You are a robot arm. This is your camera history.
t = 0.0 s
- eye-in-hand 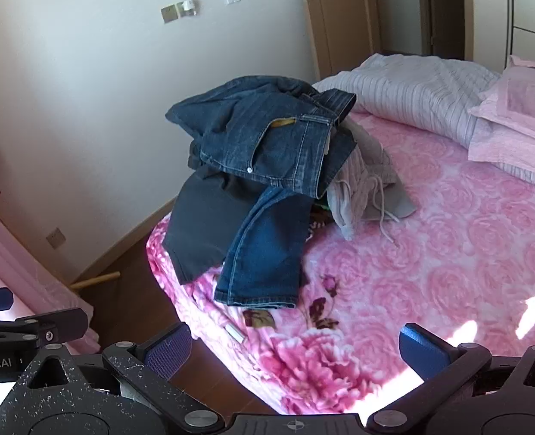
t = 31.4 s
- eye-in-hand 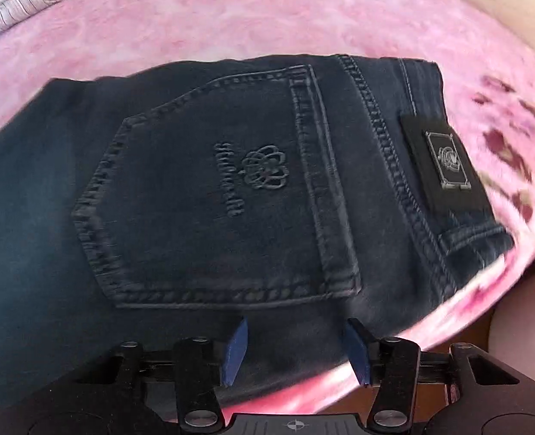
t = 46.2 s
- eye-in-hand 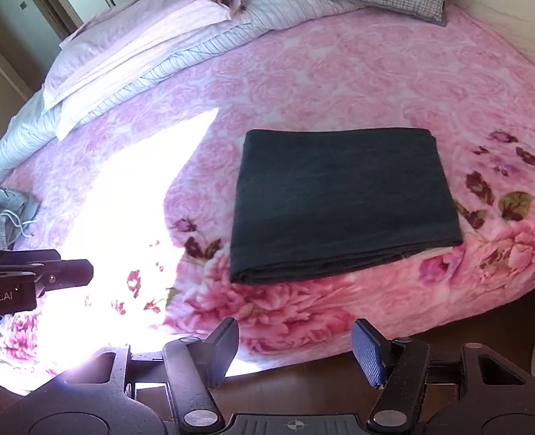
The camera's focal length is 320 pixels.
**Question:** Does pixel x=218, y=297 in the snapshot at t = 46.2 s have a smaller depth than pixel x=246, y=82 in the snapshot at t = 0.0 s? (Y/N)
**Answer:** Y

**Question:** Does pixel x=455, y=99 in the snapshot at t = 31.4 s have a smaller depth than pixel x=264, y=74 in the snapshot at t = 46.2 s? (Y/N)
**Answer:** Y

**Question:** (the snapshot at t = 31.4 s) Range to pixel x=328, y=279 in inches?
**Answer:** 6.1

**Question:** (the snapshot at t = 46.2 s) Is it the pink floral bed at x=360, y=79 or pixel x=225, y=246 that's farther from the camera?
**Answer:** pink floral bed at x=360, y=79

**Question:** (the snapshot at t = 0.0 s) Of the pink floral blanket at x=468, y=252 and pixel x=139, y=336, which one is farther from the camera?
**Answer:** pixel x=139, y=336

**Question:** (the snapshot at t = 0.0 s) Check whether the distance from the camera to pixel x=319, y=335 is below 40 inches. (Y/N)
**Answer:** Y

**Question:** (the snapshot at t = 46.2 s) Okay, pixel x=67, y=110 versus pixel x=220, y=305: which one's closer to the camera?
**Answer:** pixel x=220, y=305

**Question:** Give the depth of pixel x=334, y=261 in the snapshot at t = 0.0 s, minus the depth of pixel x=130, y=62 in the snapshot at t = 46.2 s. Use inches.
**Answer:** -8.6

